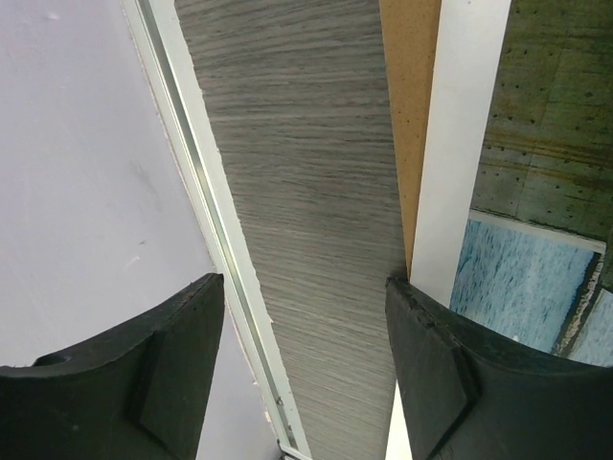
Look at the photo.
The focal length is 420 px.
Q: Give me the direct distance from the side wall near x=31, y=172 to pixel x=401, y=62.
A: 7.0 inches
Q: Work out how far pixel x=31, y=300 is from pixel x=184, y=167.
A: 4.3 inches
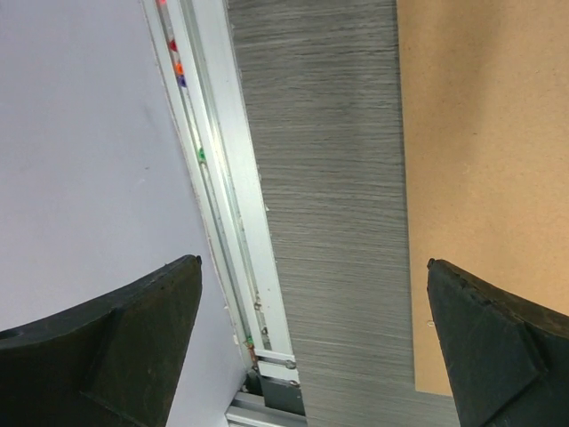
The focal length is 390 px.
Q: Give me the direct distance from pixel x=268, y=374 to the board near x=556, y=177.
A: 12.4 inches
Q: Work out how far pixel x=352, y=194 is from pixel x=533, y=317.
A: 6.1 inches
